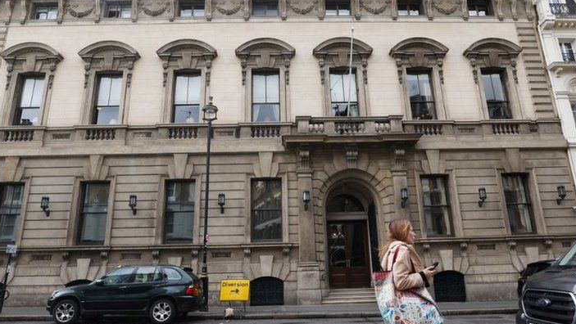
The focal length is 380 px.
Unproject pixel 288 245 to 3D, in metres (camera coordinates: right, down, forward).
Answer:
(0.01, 3.26, 14.42)

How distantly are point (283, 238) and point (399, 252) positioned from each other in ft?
37.1

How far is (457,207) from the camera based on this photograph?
1551cm

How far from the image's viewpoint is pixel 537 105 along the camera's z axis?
17535mm

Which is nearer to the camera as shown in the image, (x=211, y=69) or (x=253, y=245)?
(x=253, y=245)

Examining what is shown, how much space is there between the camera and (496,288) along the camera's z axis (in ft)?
48.0

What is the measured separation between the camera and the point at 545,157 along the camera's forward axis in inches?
654

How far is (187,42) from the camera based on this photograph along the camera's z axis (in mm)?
17219

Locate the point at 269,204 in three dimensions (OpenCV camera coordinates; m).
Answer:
(-0.80, 1.74, 15.33)

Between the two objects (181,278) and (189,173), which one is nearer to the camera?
(181,278)

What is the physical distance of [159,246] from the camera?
14.3m

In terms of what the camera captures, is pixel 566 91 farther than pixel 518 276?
Yes

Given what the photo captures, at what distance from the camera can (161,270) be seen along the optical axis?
10.7 meters

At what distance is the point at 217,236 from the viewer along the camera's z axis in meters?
14.6

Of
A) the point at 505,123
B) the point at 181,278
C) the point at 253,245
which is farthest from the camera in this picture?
the point at 505,123

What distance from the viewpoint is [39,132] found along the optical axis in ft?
51.7

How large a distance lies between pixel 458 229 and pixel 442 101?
5742 mm

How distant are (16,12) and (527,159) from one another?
24.2 meters

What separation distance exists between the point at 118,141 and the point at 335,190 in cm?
950

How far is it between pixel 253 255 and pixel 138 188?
550 centimetres

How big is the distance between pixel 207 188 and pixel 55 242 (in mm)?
6830

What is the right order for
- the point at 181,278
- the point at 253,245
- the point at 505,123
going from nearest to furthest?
the point at 181,278
the point at 253,245
the point at 505,123

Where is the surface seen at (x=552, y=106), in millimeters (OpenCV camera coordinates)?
(11761, -2429, 17581)
